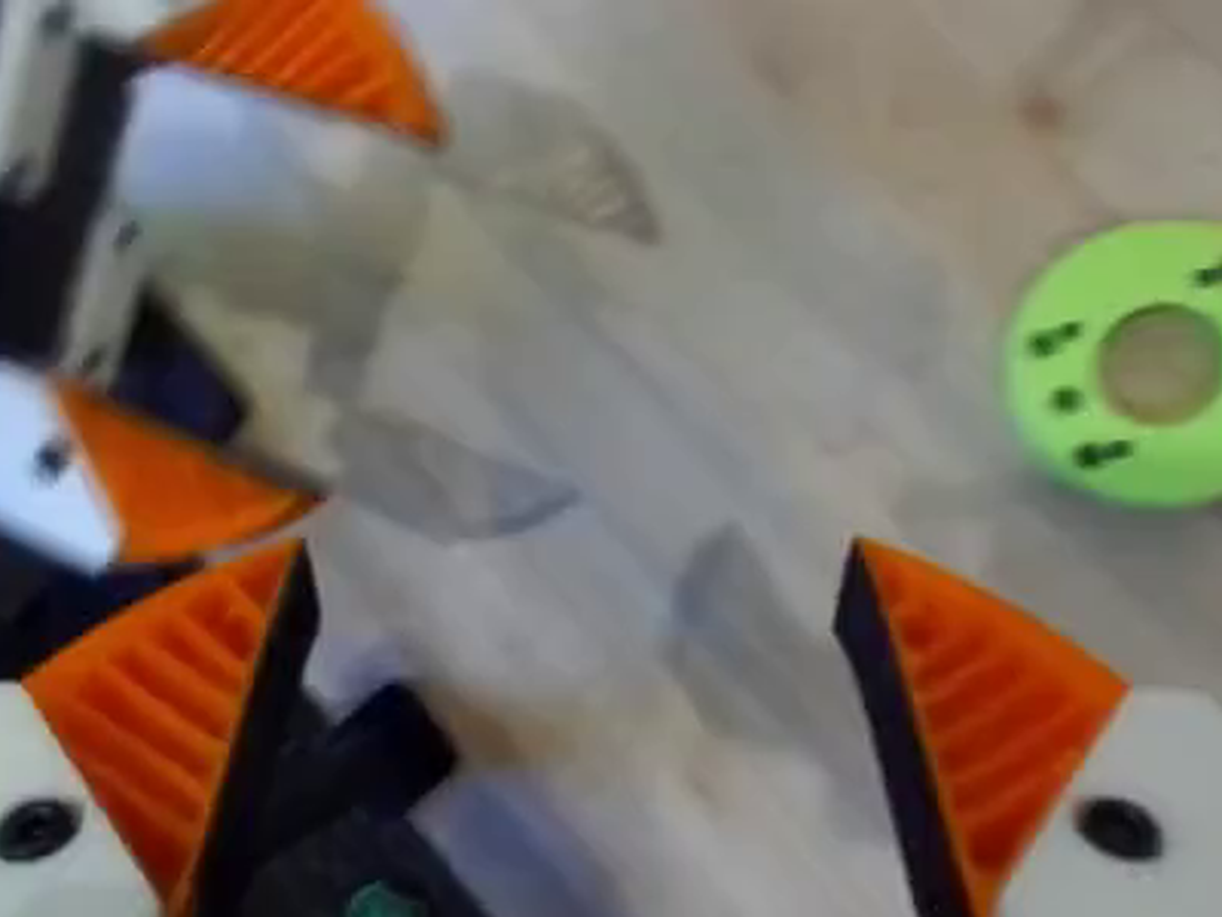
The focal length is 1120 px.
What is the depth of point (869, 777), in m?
0.404
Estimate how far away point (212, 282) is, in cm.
49.1
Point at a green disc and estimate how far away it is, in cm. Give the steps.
Position in the image: (1147, 264)
Endpoints: (1168, 224), (1168, 505)
Span in the image = 505 - 224 = 281 px
Real span ≈ 8.6 cm
Depth = focal length * real span / span in the image = 1120 * 8.6 / 281 = 34.3 cm
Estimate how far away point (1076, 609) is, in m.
0.377
